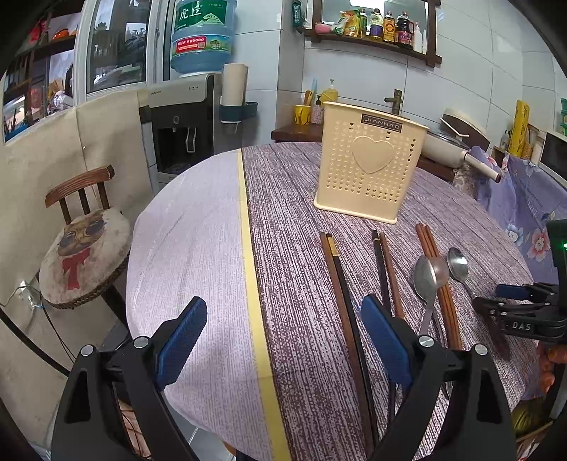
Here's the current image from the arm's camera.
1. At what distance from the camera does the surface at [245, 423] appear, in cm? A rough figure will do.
Roughly 10 centimeters.
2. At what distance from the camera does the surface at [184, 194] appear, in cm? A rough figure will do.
Roughly 33 centimeters.
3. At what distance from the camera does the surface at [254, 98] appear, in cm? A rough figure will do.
Roughly 81 centimeters.
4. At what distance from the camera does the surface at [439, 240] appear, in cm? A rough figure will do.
Roughly 27 centimeters.
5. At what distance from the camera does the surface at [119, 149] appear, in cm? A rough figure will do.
Roughly 61 centimeters.
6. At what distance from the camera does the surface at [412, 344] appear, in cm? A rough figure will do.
Roughly 7 centimeters.
